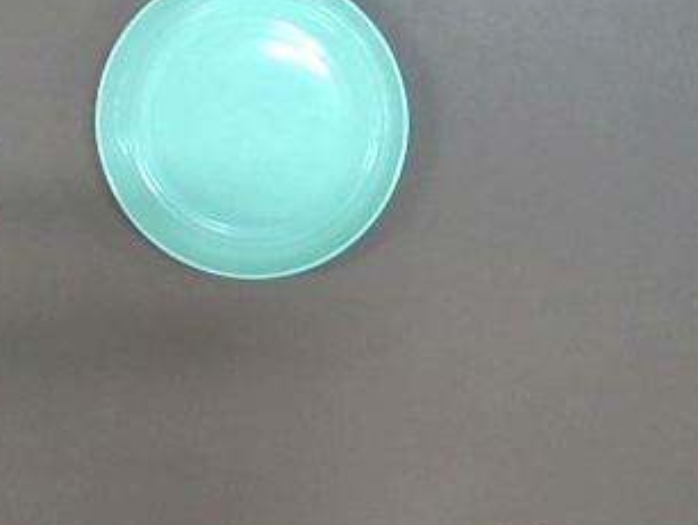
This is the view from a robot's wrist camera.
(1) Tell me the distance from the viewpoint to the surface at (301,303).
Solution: 60.2 centimetres
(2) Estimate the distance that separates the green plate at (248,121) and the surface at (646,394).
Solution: 33.0 centimetres
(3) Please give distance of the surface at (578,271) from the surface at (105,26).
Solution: 35.3 centimetres
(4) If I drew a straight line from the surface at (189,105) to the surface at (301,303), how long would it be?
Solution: 15.2 centimetres
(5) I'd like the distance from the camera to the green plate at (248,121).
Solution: 57.1 centimetres
